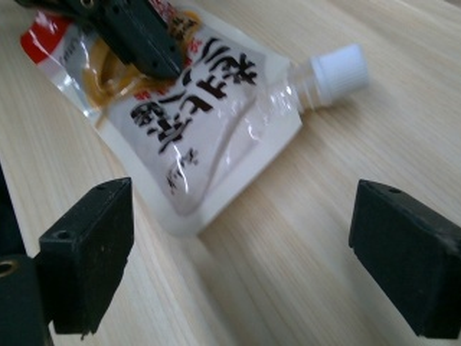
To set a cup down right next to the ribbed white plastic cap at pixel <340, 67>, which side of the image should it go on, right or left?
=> right
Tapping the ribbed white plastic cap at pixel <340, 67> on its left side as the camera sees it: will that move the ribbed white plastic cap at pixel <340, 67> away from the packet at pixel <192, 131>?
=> yes
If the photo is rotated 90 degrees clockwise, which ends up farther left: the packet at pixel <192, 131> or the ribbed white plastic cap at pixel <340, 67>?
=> the packet
